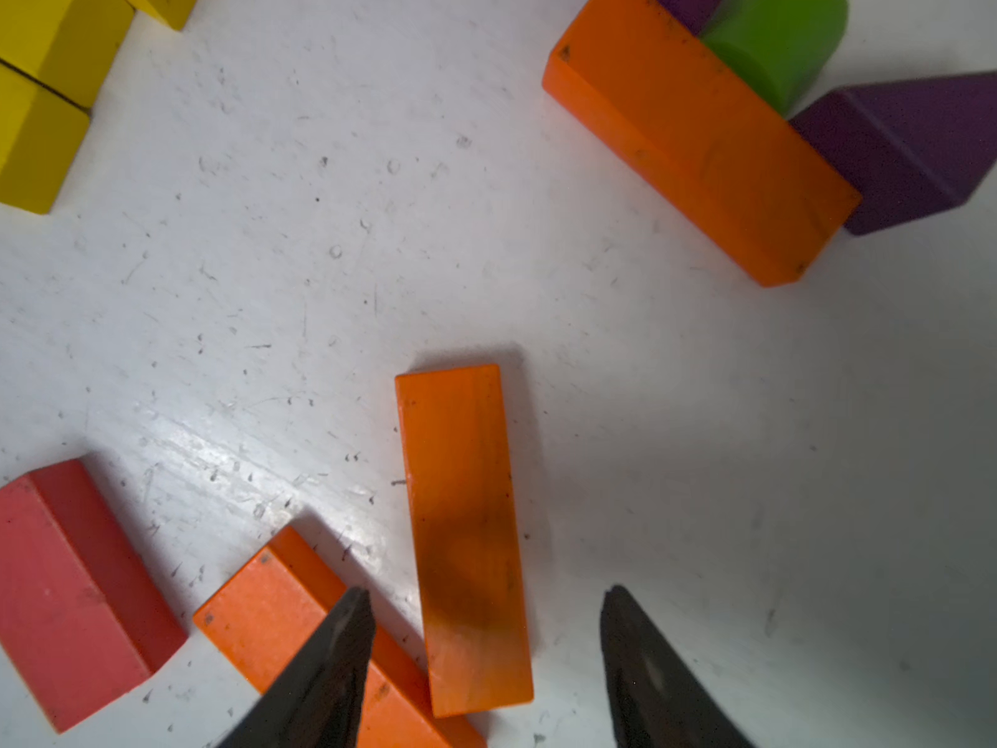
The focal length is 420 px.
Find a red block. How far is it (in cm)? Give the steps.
Location: (43, 559)
Endpoints: (1, 490), (127, 691)
Span in pixels = √((127 - 1)² + (691 - 490)²) = 237 px
Physical span ≈ 5.9 cm
Depth = focal length × physical span / span in pixels = 420 × 5.9 / 237 = 10.5 cm
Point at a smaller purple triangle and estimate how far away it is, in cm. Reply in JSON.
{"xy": [911, 138], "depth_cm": 10.1}
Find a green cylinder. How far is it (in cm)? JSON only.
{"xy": [774, 40], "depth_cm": 11.0}
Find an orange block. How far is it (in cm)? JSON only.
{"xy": [637, 79], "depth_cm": 11.0}
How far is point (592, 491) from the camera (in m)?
0.13
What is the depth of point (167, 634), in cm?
12.1
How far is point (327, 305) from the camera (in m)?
0.12
